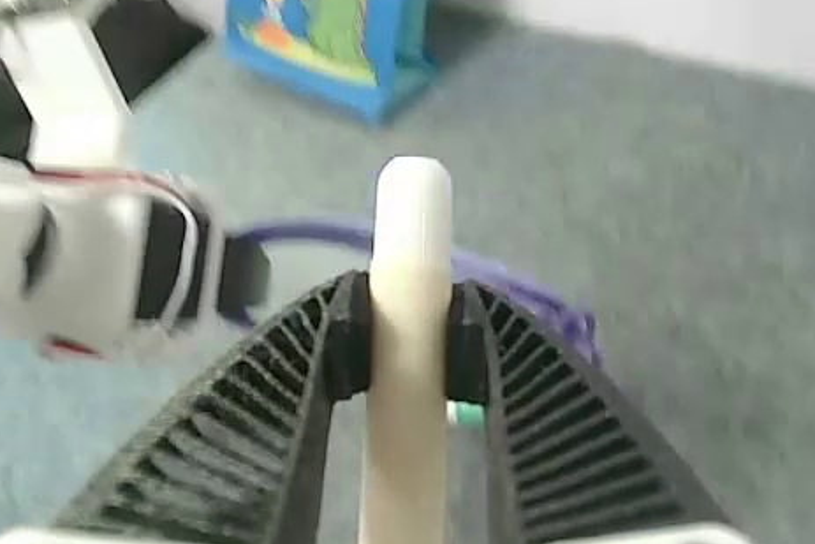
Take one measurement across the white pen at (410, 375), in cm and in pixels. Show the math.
Physical span ≈ 1.1 cm
Endpoints: (372, 374), (442, 376)
Span in pixels = √((442 − 372)² + (376 − 374)²) = 70 px
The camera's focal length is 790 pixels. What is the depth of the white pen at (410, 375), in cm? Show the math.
Distance = focal length × physical span ÷ span in pixels = 790 × 1.1 ÷ 70 = 12.4 cm
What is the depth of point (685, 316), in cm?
46.5
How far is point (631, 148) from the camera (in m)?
0.58
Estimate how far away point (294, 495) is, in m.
0.09
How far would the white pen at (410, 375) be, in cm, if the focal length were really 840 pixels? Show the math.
Distance = focal length × physical span ÷ span in pixels = 840 × 1.1 ÷ 70 = 13.2 cm
